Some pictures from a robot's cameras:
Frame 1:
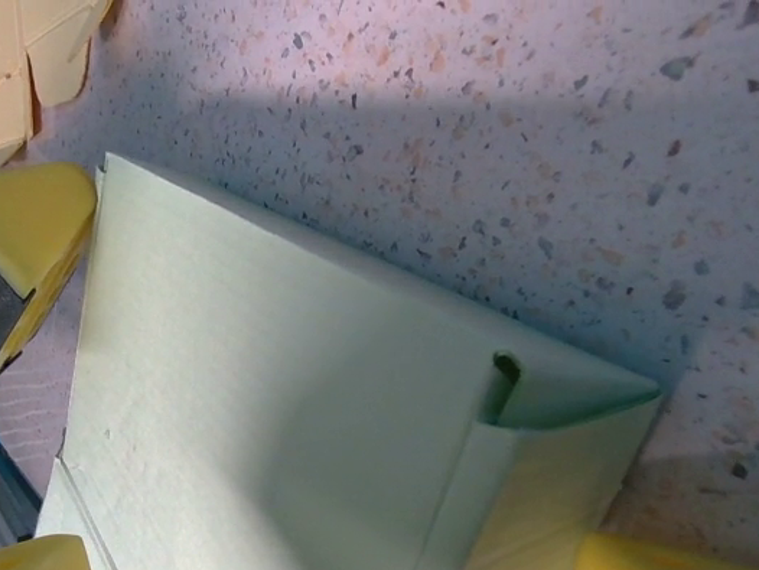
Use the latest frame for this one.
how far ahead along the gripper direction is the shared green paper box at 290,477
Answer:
approximately 0.7 cm
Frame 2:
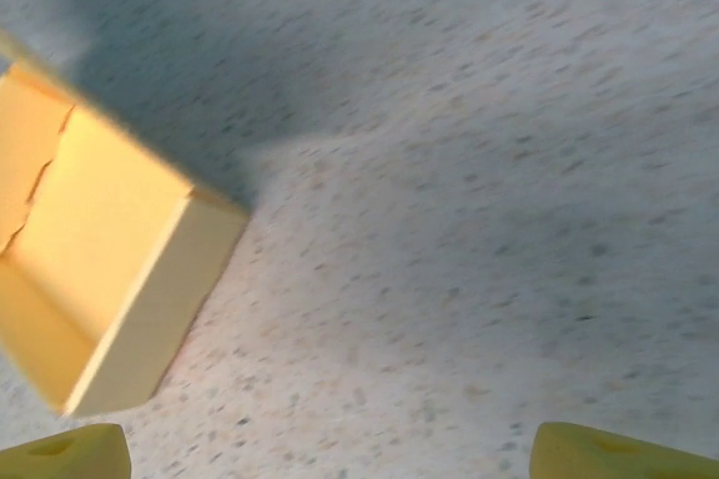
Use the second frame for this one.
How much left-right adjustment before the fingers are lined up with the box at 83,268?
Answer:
left by 12.9 cm
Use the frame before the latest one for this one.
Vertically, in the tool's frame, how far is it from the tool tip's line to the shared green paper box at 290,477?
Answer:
up by 1.2 cm
